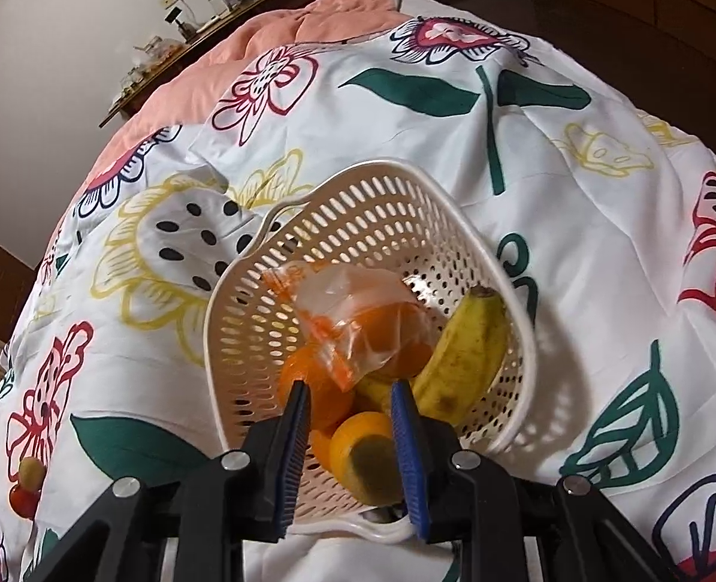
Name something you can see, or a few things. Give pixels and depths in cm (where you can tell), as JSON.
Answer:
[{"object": "brown-green fruit", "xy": [376, 468], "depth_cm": 14.6}, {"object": "oranges", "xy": [315, 390]}, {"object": "white basket", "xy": [288, 237], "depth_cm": 22.1}, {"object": "banana", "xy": [465, 357], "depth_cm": 13.7}]

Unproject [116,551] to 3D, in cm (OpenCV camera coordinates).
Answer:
(-4.5, 4.9, 4.5)

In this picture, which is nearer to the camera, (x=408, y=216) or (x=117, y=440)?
(x=117, y=440)

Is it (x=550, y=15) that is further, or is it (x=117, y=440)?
(x=550, y=15)

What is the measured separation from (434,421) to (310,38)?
84.9 cm

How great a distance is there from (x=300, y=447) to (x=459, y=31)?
523 mm

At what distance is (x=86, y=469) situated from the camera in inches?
5.37

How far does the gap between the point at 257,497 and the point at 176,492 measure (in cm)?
2.0

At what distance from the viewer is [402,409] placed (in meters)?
0.106

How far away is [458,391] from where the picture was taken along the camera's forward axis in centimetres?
14.6

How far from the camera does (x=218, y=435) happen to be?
0.188 meters

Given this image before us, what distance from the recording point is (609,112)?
264mm

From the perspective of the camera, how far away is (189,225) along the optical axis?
30.1 cm

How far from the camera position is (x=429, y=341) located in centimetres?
19.5

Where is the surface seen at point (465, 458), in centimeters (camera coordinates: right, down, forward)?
(2.6, 4.1, 8.0)

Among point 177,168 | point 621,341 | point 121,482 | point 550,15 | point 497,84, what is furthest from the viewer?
point 550,15

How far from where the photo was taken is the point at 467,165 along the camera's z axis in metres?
0.230

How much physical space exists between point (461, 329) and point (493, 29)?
594mm
